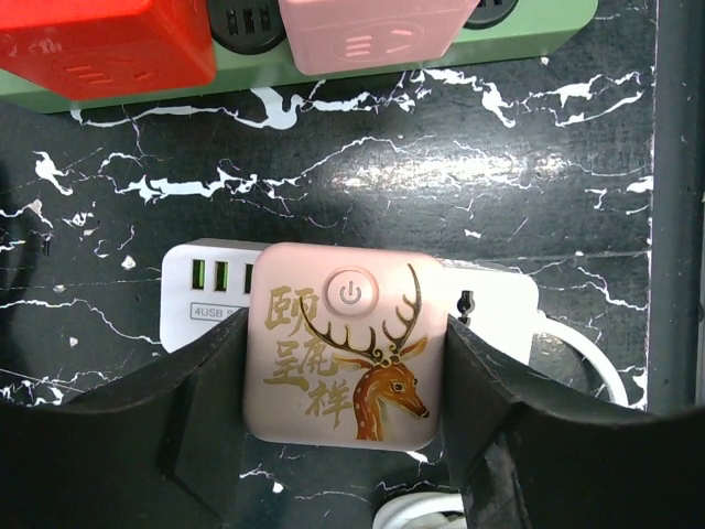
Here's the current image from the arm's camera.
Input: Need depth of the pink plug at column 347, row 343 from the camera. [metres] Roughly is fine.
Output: Roughly 0.12 m.
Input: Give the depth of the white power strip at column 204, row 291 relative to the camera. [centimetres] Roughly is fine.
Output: Roughly 18 cm.
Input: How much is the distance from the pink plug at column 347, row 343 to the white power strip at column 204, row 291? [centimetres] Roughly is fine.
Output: Roughly 8 cm.
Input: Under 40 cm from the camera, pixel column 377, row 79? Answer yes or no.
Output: Yes.
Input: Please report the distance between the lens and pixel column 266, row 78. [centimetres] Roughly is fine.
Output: Roughly 18 cm.
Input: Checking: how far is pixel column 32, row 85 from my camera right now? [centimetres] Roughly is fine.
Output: Roughly 17 cm.
